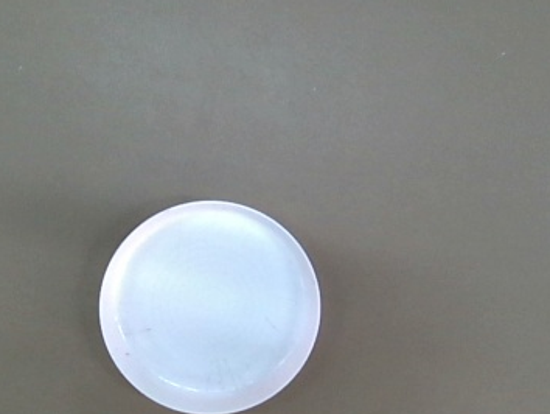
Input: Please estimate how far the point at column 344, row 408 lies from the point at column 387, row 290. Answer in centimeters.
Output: 11 centimeters
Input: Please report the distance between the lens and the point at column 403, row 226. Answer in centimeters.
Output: 52 centimeters
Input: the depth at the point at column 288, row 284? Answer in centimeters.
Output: 51 centimeters
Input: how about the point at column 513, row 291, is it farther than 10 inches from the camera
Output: yes
